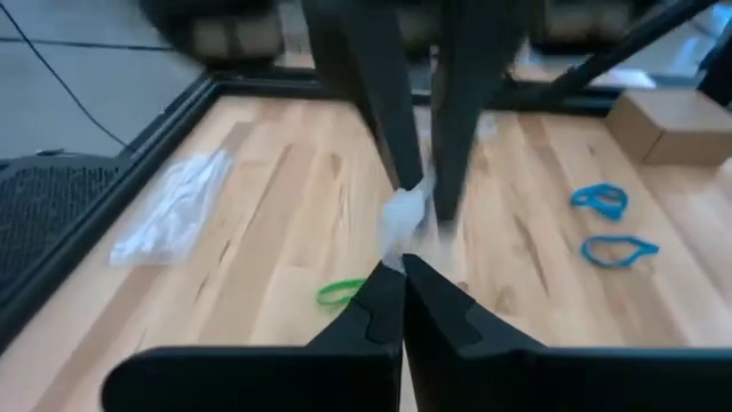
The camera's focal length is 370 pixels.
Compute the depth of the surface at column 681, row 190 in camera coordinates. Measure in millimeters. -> 430 mm.
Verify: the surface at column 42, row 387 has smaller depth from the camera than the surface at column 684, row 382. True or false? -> false
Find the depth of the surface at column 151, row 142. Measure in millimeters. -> It's about 455 mm away.
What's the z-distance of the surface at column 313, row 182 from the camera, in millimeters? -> I'd estimate 434 mm.
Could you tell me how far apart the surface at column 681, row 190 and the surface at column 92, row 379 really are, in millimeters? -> Roughly 608 mm in a straight line.
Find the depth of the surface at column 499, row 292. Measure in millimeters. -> About 326 mm.
